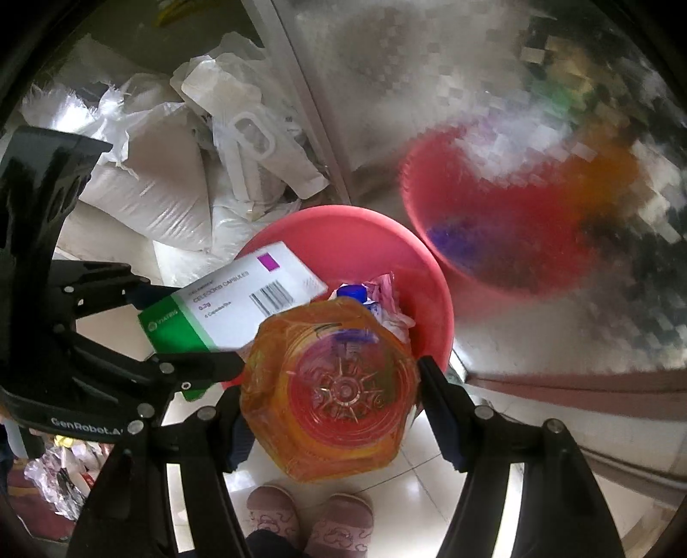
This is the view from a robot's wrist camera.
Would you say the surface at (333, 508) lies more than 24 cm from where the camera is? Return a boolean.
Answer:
True
